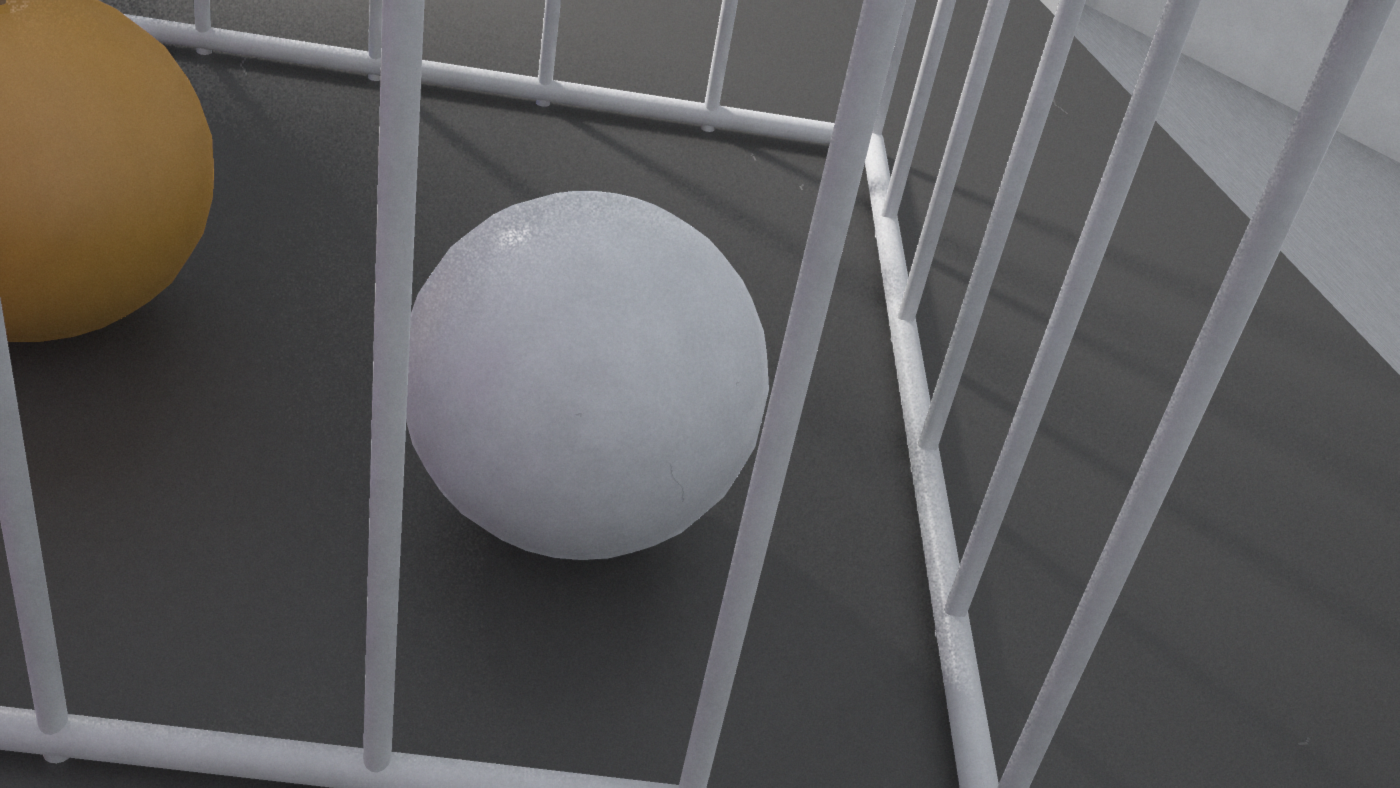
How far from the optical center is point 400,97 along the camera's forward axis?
146 mm

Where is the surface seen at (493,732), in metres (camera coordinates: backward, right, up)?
(-0.227, -0.033, -0.053)

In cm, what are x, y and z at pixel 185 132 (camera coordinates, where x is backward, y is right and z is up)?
(-26.9, -9.6, 4.9)

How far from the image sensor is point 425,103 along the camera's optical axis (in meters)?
0.391

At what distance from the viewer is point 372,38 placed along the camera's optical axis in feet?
1.276

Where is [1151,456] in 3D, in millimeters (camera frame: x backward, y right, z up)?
(-173, 54, -8)

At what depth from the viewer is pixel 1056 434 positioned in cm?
31.5

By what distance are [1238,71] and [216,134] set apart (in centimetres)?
301.2

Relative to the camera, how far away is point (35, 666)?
0.649 feet

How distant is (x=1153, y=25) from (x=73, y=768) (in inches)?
127.85

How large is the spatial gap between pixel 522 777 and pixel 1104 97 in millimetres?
336

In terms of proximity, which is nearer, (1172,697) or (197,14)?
(1172,697)

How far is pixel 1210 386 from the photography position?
16.5 centimetres

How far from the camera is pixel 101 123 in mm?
252

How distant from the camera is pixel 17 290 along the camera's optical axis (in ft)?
0.836

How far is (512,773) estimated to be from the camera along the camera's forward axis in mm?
213

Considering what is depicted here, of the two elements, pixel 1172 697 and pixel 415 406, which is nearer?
pixel 415 406

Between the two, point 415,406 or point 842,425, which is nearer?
point 415,406

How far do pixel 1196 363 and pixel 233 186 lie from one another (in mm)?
248

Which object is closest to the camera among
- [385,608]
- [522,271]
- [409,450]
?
[385,608]

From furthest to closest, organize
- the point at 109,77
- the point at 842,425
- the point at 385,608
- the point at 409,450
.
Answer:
1. the point at 842,425
2. the point at 409,450
3. the point at 109,77
4. the point at 385,608

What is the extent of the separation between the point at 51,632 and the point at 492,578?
77mm

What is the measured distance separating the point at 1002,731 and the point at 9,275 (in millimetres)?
189
